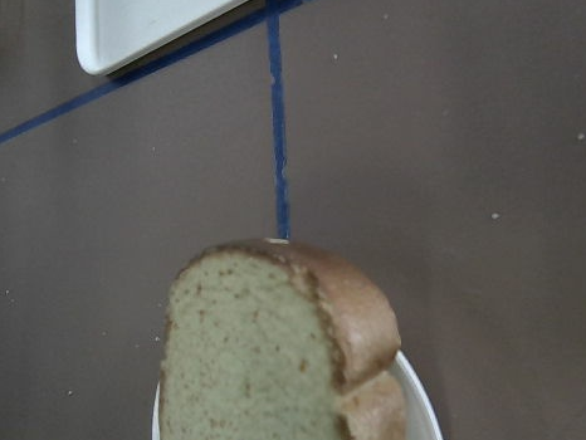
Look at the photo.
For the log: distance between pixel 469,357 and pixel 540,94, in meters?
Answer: My estimate is 0.124m.
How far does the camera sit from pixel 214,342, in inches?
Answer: Roughly 7.4in.
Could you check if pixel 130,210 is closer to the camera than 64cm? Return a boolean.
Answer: true
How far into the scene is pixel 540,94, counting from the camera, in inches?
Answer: About 10.2in from the camera.
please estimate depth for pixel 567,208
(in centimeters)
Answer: Around 24.9cm.
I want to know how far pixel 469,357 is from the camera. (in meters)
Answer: It's 0.271m away.
